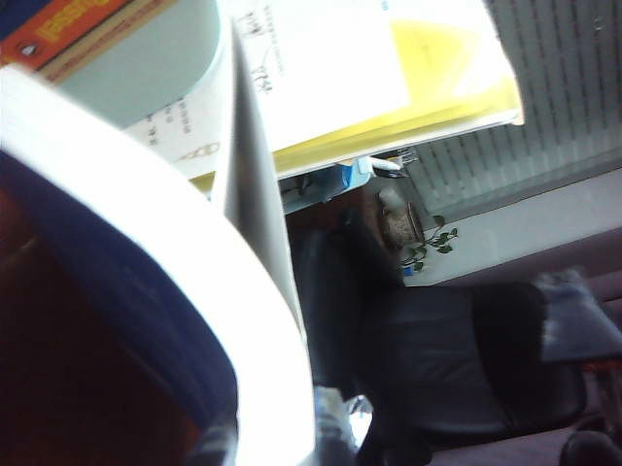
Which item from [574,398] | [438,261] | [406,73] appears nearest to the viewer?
[406,73]

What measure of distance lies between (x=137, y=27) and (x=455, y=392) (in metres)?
1.36

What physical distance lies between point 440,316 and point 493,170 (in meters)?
0.66

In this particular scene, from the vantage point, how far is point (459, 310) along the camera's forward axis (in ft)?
4.91

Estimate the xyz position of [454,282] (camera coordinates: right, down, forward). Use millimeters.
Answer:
(505, 183, 1652)

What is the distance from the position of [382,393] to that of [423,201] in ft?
2.75

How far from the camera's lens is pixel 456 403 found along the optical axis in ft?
4.31

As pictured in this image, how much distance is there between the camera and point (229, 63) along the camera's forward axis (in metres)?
0.28

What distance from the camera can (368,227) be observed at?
1.48 m

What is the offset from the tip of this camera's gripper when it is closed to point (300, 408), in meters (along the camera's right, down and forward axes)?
(0.005, 0.000, 0.001)

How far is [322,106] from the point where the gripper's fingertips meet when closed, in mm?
213

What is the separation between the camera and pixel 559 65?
147.7cm

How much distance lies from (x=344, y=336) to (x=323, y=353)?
189 mm

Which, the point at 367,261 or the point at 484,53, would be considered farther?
the point at 367,261

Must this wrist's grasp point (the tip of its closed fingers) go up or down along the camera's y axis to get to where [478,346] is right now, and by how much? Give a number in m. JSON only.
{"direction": "down", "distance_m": 0.317}

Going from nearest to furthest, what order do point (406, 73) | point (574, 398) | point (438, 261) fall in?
point (406, 73) → point (574, 398) → point (438, 261)

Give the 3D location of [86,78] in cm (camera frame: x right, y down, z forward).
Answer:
(-12.7, -8.5, 24.1)

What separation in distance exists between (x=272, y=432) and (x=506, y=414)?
135.7 cm

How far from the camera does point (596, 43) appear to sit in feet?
4.66

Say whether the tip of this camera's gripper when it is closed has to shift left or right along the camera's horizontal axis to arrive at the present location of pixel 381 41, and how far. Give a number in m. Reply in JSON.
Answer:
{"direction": "right", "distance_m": 0.047}

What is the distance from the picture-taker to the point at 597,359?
0.23 metres

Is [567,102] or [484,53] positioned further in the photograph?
[567,102]

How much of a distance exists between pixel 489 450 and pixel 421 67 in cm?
125.7

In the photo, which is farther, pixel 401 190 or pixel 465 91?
pixel 401 190

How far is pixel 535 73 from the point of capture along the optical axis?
1.50 m

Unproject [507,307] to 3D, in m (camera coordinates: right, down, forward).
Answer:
(0.614, 0.238, 1.442)

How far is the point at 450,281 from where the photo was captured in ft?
5.49
